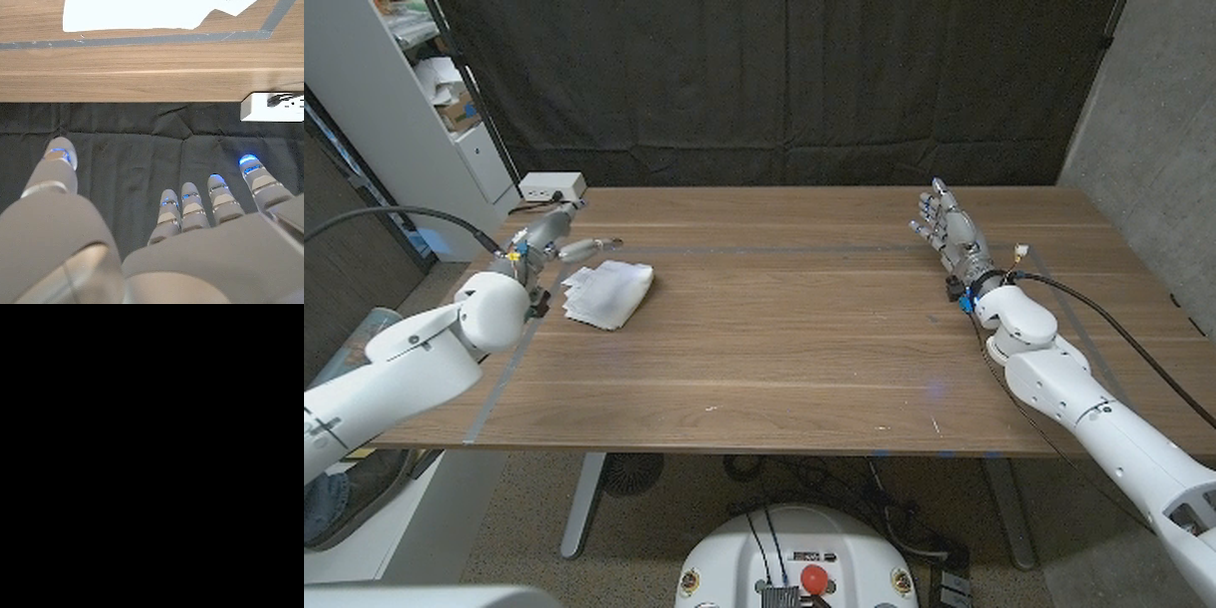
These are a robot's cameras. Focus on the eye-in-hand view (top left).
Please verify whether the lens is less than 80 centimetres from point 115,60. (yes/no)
Yes
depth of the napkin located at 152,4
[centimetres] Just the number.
21.6
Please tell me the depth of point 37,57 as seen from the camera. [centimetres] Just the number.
38.4
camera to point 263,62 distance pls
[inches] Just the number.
15.7
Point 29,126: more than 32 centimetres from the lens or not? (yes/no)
Yes
